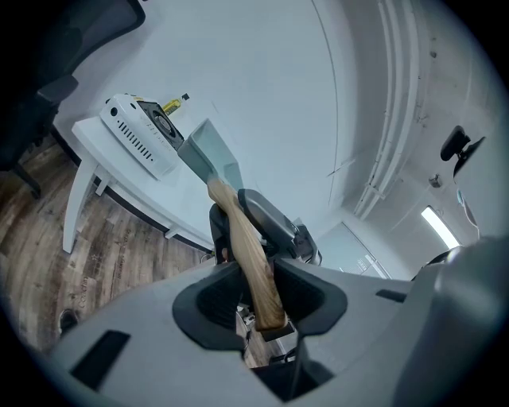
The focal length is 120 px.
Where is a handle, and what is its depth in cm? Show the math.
Pixel: (248, 252)
Edges: (234, 257), (261, 247)
Size in the image = sqrt((261 - 234)^2 + (257 - 247)^2) = 29 px
Actual size ≈ 2.3 cm
Distance = focal length * actual size / size in the image = 120 * 2.3 / 29 = 9.5 cm
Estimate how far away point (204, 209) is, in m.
0.54
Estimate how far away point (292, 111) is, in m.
0.83
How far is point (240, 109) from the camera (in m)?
0.70
